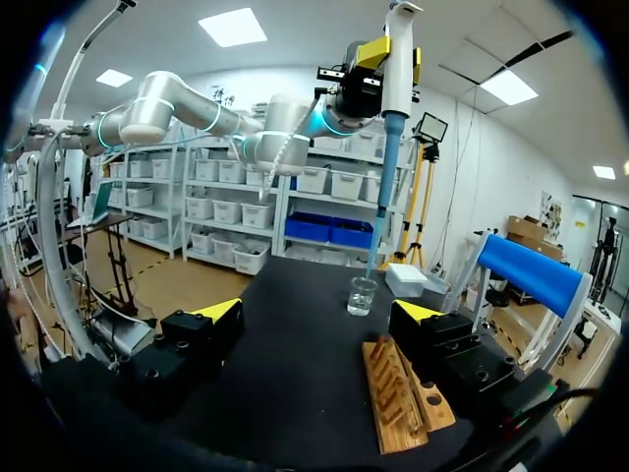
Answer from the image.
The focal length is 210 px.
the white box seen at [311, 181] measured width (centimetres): 25
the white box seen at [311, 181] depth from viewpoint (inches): 71
